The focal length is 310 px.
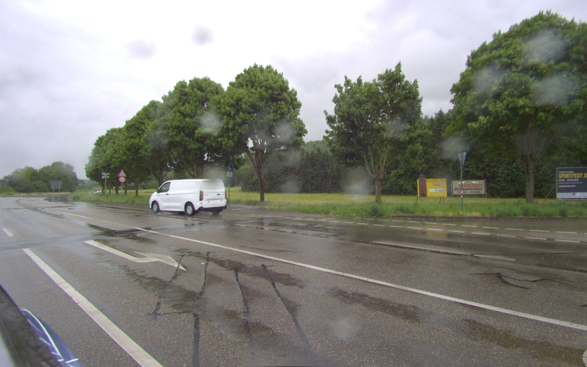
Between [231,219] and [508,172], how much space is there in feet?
117

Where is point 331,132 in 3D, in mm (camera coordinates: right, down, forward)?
(2991, -3343, 21195)

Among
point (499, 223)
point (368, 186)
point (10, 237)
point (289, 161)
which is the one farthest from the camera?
point (368, 186)

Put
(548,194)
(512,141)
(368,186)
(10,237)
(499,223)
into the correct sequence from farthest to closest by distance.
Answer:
(368,186), (548,194), (512,141), (499,223), (10,237)

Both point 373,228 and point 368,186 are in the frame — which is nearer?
point 373,228

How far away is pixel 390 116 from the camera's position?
20.6 meters

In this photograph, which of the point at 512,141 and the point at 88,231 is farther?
the point at 512,141

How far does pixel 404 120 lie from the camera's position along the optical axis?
2103 cm

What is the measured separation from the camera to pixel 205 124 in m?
23.3

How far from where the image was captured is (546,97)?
15.9 metres

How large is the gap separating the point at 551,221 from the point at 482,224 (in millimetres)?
2727

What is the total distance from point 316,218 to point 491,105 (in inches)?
480

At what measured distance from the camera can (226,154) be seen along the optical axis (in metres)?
29.4

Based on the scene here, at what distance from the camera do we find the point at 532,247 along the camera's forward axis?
19674mm

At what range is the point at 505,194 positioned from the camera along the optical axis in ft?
117

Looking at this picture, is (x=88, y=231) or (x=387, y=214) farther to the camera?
(x=387, y=214)

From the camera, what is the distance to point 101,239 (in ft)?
28.3

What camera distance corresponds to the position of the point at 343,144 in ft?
69.0

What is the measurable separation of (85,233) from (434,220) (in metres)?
14.2

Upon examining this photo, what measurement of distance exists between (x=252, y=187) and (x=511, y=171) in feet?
165

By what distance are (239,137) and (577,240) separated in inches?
721

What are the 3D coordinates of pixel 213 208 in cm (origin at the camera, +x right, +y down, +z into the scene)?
(-376, 123, 1513)

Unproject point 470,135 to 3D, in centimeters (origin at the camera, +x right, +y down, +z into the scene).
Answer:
(1276, -325, 2152)
